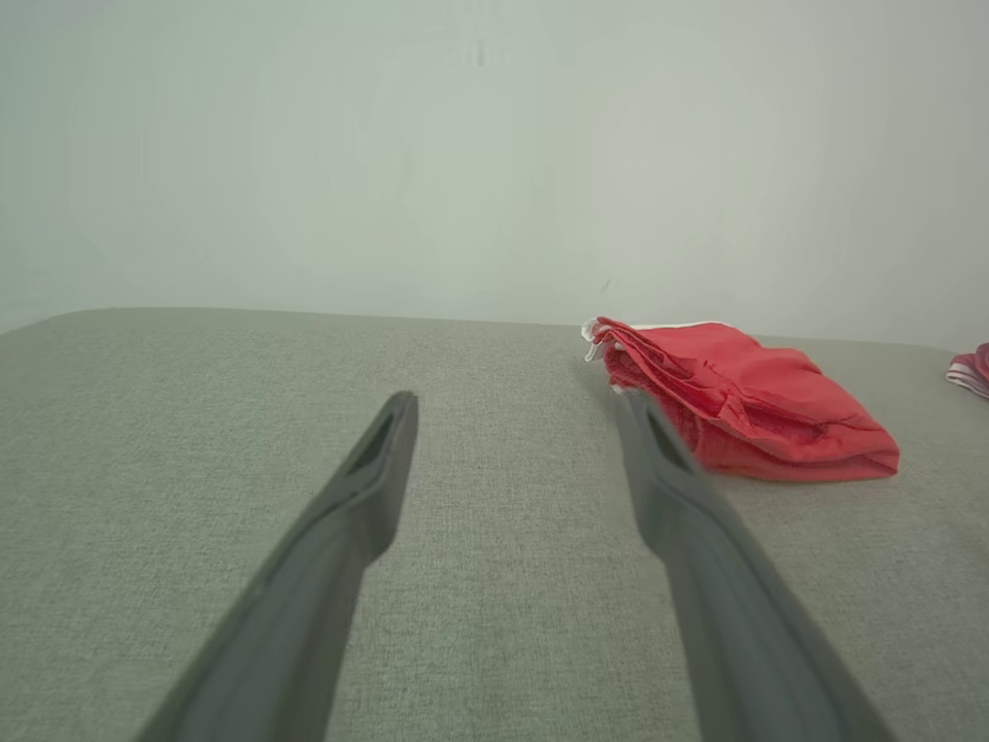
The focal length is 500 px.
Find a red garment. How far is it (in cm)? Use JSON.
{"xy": [770, 420], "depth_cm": 29.4}
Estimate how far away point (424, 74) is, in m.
0.54
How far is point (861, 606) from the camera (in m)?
0.24
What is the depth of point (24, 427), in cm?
29.6
